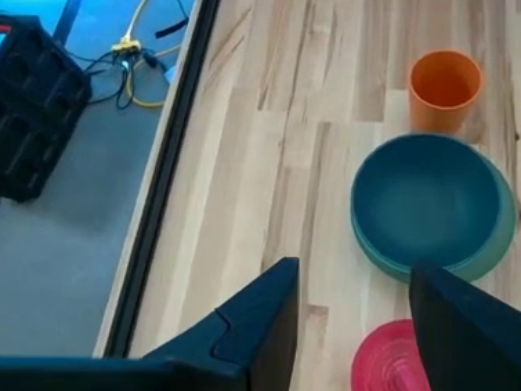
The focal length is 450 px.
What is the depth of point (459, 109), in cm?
48.0
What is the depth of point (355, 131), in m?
0.60
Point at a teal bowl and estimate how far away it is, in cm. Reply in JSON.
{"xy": [429, 206], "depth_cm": 50.6}
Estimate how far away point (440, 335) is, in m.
0.09
